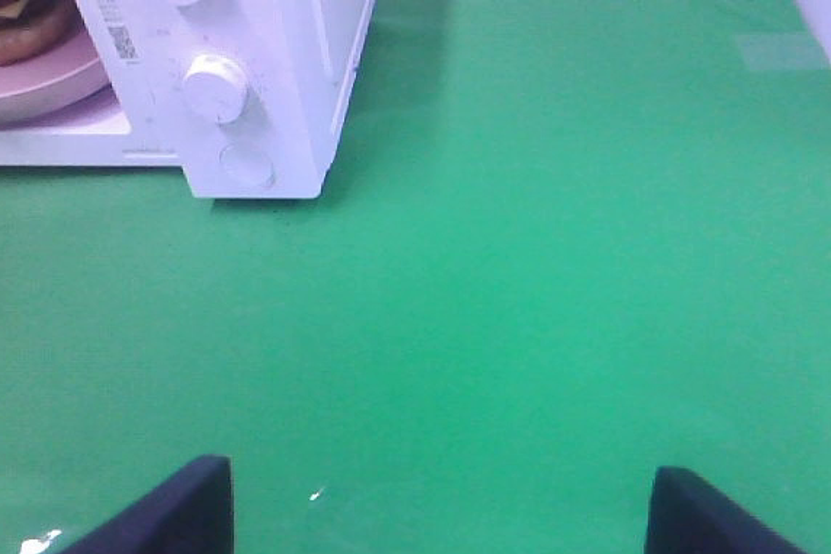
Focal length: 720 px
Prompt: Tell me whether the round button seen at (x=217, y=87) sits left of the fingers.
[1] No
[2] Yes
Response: 2

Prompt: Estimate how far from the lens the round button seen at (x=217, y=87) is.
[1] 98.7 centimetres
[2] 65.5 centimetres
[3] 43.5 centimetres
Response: 3

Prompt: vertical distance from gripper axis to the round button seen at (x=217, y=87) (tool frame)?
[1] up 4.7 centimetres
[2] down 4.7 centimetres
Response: 1

